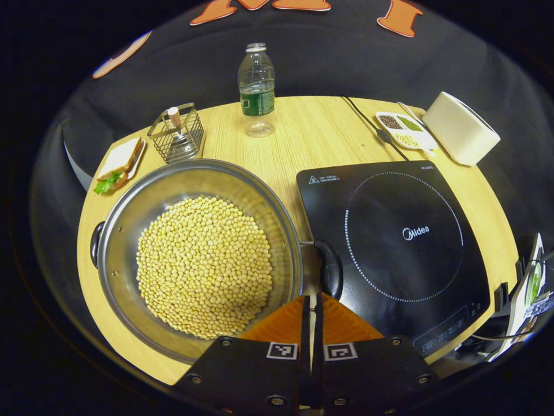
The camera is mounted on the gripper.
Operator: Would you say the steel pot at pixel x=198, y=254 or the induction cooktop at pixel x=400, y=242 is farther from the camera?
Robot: the steel pot
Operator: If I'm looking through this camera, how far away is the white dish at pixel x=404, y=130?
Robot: 0.329 m
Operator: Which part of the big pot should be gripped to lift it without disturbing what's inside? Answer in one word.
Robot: handles
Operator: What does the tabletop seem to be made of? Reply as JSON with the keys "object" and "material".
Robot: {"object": "tabletop", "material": "wood"}
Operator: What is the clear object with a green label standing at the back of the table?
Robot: a plastic bottle
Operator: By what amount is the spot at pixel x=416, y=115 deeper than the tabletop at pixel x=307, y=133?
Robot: 0.071 m
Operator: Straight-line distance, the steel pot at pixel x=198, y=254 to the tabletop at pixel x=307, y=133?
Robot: 0.311 m
